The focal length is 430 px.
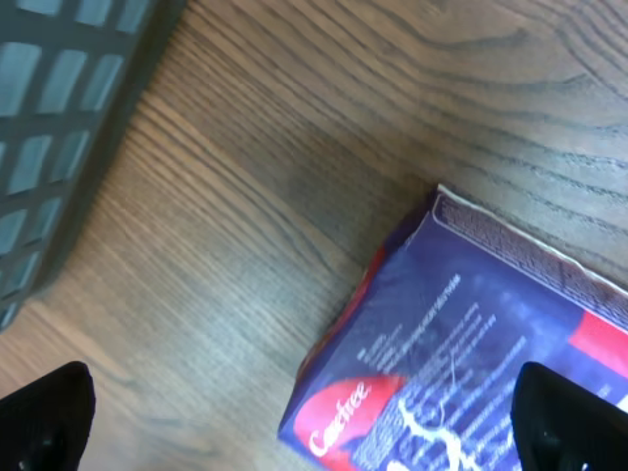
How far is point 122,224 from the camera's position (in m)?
0.246

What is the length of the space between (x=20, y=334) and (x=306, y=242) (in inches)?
8.94

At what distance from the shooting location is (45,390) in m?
0.076

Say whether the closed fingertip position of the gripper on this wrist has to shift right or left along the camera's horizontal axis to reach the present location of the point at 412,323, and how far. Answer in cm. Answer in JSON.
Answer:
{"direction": "right", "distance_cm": 4.1}

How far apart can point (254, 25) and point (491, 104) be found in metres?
0.114

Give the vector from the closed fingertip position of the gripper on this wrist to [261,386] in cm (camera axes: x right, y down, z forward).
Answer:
(-2.6, 5.5, 15.4)

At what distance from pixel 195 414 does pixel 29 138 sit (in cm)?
19.3

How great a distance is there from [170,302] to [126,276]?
0.108 ft

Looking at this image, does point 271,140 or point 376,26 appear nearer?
point 376,26

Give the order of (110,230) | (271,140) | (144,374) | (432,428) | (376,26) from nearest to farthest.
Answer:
1. (432,428)
2. (376,26)
3. (271,140)
4. (110,230)
5. (144,374)

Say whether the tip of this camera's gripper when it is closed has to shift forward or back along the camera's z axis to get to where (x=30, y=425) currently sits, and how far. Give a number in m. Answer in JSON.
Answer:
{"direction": "back", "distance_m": 0.024}

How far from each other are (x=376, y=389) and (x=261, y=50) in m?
0.161

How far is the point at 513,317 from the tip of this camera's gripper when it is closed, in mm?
90

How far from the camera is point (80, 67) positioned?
15.0 centimetres

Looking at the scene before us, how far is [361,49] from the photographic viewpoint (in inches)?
7.55

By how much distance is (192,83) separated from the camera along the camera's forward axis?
0.705ft

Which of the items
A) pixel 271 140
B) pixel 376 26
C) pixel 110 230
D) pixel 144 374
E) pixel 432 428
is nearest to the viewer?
pixel 432 428

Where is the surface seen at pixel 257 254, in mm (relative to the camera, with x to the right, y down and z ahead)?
(-31, 10, 229)

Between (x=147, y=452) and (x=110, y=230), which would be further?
(x=147, y=452)

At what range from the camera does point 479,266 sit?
14.8cm

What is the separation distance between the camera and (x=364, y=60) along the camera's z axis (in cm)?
19.3

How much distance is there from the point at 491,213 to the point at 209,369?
18.0cm

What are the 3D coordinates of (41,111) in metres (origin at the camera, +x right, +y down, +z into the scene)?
(-0.097, -0.044, 0.146)

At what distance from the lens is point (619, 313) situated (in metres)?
0.152

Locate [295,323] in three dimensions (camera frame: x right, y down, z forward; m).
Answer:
(-0.011, 0.048, 0.233)

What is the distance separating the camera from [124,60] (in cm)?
17.4
